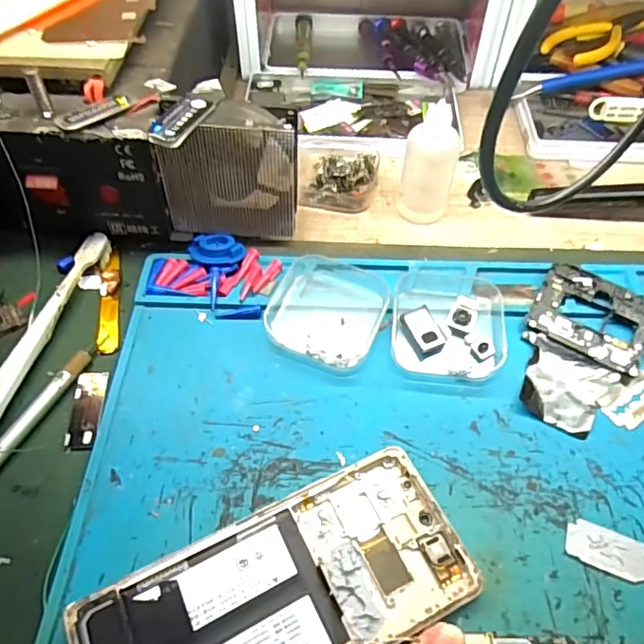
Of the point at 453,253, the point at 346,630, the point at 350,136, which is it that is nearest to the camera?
the point at 346,630

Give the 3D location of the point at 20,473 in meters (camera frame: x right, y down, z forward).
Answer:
(-0.149, 0.075, 0.270)

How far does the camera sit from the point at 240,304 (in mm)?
330

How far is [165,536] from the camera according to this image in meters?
0.25

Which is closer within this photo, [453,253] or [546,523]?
[546,523]

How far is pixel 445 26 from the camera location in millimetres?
526

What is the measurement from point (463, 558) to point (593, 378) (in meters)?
0.13

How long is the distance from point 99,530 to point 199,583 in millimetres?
58

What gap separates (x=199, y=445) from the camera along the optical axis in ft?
0.92

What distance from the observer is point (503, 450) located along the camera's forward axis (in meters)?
0.28

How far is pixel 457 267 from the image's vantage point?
34.9 cm

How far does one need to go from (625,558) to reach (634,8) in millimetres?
488

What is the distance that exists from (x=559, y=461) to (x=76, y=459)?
0.24 metres

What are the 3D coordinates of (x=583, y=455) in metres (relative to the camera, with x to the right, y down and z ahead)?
(0.134, 0.068, 0.279)

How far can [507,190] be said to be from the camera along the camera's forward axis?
0.41m

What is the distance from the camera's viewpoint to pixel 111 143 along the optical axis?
0.30 m

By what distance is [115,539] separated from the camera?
9.86 inches

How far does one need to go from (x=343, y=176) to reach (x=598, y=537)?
0.27m

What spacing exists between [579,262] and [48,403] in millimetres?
325

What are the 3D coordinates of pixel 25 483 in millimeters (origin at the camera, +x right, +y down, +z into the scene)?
(-145, 79, 267)

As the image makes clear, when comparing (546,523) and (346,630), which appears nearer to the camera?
(346,630)

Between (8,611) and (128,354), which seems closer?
(8,611)

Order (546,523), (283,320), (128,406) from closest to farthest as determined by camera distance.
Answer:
(546,523), (128,406), (283,320)
